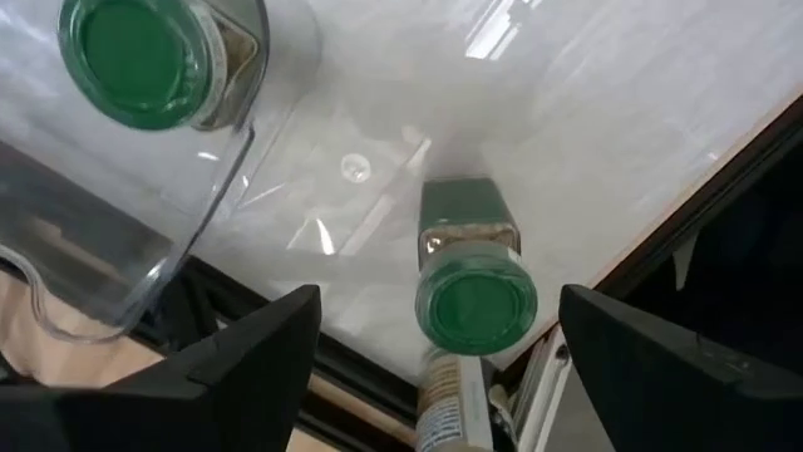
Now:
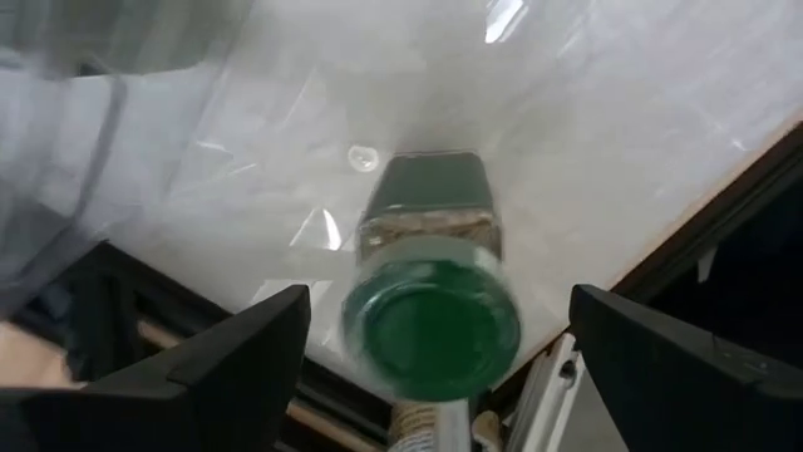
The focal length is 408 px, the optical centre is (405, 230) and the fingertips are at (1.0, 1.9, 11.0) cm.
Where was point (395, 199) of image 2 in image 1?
[440, 215]
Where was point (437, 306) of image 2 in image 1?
[483, 287]
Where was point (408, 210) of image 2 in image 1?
[452, 223]
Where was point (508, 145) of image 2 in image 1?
[516, 170]
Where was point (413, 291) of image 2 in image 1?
[468, 276]
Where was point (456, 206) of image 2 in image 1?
[487, 219]
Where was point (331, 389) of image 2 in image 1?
[364, 370]
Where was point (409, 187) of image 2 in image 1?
[448, 206]
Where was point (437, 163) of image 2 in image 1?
[463, 186]
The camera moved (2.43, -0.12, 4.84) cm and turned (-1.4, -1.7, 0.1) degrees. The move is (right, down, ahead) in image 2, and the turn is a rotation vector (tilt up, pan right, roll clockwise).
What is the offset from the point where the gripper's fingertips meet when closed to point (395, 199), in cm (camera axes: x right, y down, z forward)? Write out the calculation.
Same point in image 1: (440, 215)
Lens distortion: small
Corrected for the turn = (440, 215) rotated by (1.4, 1.7, -0.1) degrees = (452, 205)
Shift in x = 452 - 395 = 57 px
Pixels from centre = 452 - 405 = 47 px
Depth = (focal length * move right - pixels from centre * move ahead) / shift = (408 * 2.43 - 47 * 4.84) / 57 = (991.44 - 227.48) / 57 = 763.96 / 57 = 13.4 cm
Right of the camera = (x - centre x) * depth / focal length = (395 - 405) * 13.4 / 408 = -0.3 cm
Down from the camera = (y - centre y) * depth / focal length = (199 - 230) * 13.4 / 408 = -1.0 cm
From the fingertips = (right, down, depth) - fingertips = (-0.3, -1.0, 13.4) - (1.0, 1.9, 11.0) = (-1.3, -2.9, 2.4) cm
Between the fingers? no
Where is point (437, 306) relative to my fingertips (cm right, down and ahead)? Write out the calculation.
Same point in image 1: (483, 287)
Lens distortion: small
Corrected for the turn = (483, 287) rotated by (1.4, 1.7, -0.1) degrees = (495, 277)
Shift in x = 495 - 437 = 58 px
Pixels from centre = 495 - 405 = 90 px
Depth = (focal length * move right - pixels from centre * move ahead) / shift = (408 * 2.43 - 90 * 4.84) / 58 = (991.44 - 435.6) / 58 = 555.84 / 58 = 9.6 cm
Right of the camera = (x - centre x) * depth / focal length = (437 - 405) * 9.6 / 408 = 0.8 cm
Down from the camera = (y - centre y) * depth / focal length = (306 - 230) * 9.6 / 408 = 1.8 cm
From the fingertips = (right, down, depth) - fingertips = (0.8, 1.8, 9.6) - (1.0, 1.9, 11.0) = (-0.2, -0.1, -1.4) cm
Between the fingers? yes
